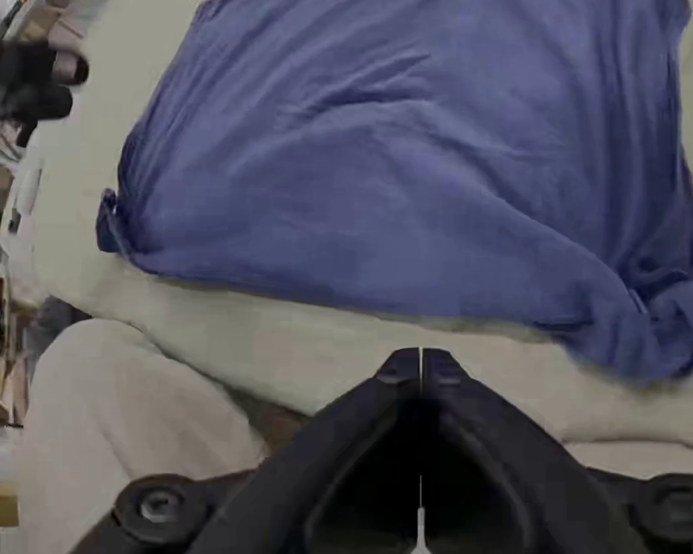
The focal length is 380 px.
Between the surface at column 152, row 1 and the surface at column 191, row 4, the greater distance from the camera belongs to the surface at column 152, row 1.
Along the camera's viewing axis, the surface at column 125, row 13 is 68.3 cm out.
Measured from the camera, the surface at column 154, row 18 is 54.5 cm away.
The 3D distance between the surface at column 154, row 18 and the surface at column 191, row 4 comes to 14.1 cm.
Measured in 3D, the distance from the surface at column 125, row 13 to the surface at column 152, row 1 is 17.0 cm.
